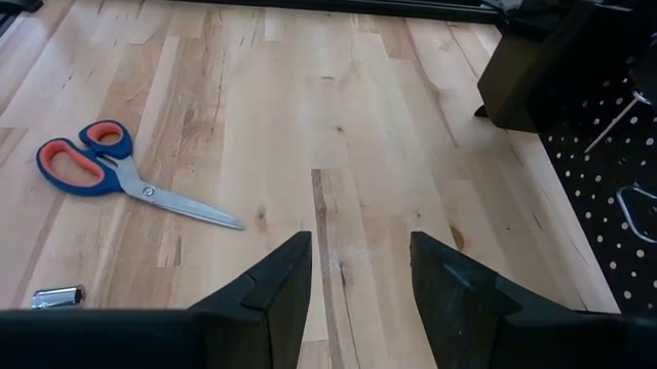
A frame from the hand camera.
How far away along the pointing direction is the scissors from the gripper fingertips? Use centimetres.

19.3

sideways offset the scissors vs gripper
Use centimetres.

20.8 to the left

